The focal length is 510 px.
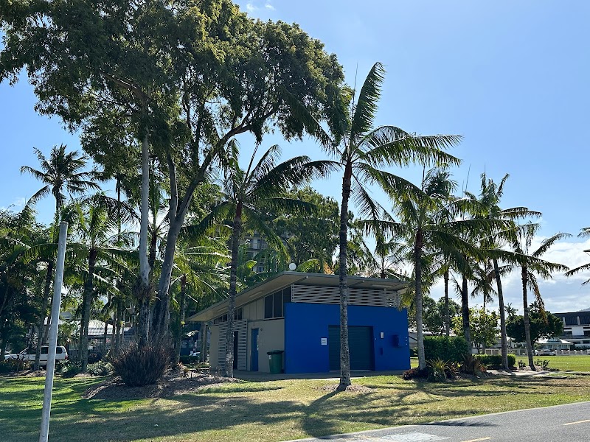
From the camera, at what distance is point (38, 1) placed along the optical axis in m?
16.3

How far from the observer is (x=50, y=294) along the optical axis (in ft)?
115

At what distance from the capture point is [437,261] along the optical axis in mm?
26109

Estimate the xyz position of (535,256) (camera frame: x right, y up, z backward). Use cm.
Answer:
(1412, -210, -3008)

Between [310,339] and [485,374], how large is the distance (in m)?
8.10

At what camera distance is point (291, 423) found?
410 inches

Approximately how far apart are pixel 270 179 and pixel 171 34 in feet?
20.9

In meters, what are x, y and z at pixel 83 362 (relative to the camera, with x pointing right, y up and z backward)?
(-12.13, -8.15, -29.45)

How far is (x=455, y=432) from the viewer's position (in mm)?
9211

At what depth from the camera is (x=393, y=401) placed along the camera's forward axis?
14.0 m

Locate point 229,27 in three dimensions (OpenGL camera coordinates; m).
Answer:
(-2.56, 7.58, -20.08)

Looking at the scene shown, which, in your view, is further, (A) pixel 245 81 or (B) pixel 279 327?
(B) pixel 279 327

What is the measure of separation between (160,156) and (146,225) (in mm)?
2814

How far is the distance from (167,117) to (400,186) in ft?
29.0

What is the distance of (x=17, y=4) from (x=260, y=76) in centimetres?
833

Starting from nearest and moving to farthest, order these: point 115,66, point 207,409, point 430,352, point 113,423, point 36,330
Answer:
point 113,423 < point 207,409 < point 115,66 < point 430,352 < point 36,330

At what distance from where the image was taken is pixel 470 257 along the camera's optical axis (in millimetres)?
24312

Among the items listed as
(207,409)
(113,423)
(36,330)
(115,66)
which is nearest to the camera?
(113,423)

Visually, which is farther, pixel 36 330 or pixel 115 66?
pixel 36 330

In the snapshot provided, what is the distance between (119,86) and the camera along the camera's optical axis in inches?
774

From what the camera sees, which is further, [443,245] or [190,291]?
[190,291]

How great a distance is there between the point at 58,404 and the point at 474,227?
1642 centimetres

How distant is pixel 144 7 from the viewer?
17734 millimetres
